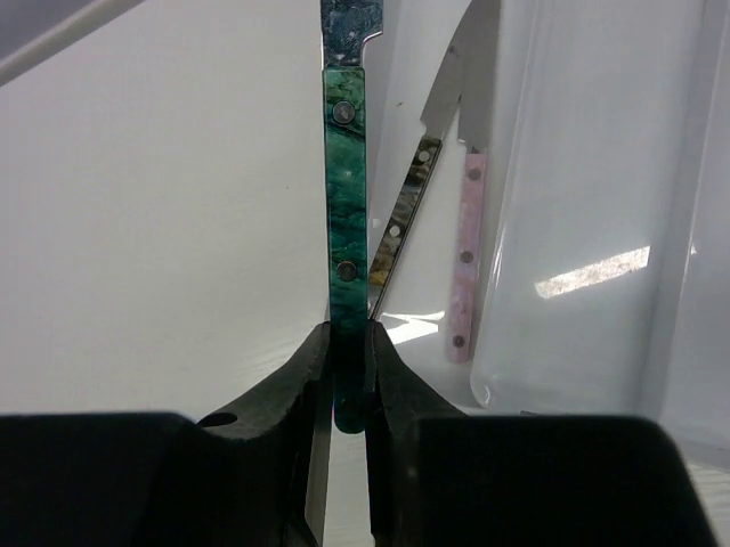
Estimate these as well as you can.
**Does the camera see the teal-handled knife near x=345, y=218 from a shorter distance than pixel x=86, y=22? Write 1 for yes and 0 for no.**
1

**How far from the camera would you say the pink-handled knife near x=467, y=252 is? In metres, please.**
Roughly 0.248m.

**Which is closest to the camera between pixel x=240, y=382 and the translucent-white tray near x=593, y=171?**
The translucent-white tray near x=593, y=171.

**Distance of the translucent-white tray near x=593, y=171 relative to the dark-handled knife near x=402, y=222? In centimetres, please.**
Roughly 10.4cm.

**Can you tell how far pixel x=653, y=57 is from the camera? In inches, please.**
Roughly 9.0in.

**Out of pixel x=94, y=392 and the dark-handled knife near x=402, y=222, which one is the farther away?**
Pixel x=94, y=392.

